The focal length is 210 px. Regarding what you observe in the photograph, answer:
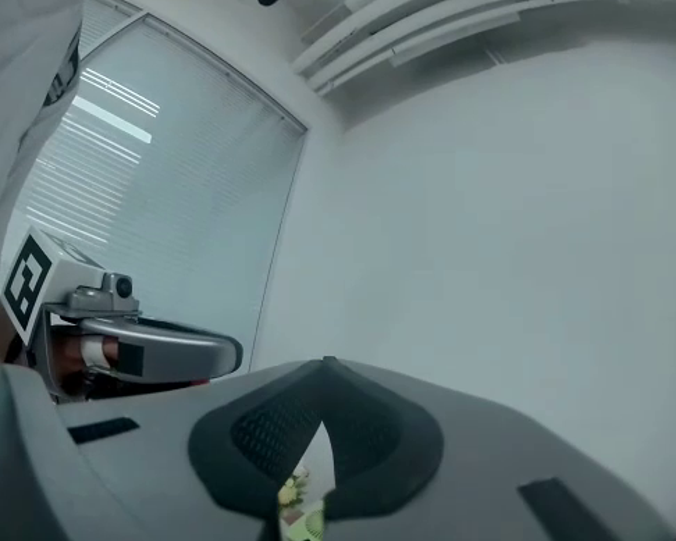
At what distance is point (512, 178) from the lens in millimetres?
606

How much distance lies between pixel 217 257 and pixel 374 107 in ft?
4.482

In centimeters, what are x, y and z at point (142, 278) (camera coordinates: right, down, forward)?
(-67.5, 4.3, 56.1)

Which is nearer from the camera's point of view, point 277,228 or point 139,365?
point 139,365

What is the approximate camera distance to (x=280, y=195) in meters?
0.952

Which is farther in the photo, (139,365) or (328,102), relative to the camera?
(328,102)

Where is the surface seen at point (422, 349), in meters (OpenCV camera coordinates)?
(0.280, 0.265, 0.662)

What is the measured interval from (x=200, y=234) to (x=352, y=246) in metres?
0.649

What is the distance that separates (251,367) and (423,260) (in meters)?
0.833

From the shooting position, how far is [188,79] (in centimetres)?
59.2

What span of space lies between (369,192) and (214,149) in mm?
748

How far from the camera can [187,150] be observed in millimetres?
644

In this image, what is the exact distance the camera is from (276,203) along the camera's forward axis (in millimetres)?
935

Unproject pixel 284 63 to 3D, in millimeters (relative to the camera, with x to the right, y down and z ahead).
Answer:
(-317, -1291, 931)

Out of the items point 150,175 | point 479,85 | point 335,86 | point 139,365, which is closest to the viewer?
point 139,365

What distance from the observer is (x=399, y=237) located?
0.834 m

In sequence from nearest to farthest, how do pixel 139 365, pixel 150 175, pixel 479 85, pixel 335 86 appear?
pixel 139 365 < pixel 150 175 < pixel 479 85 < pixel 335 86

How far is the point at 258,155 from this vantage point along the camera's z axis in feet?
2.838

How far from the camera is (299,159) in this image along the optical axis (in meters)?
1.023

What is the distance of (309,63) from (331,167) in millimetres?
695

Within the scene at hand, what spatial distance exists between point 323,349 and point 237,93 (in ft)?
4.248

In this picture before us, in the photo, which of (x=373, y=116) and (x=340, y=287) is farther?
(x=373, y=116)

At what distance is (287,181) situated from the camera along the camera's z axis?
976mm
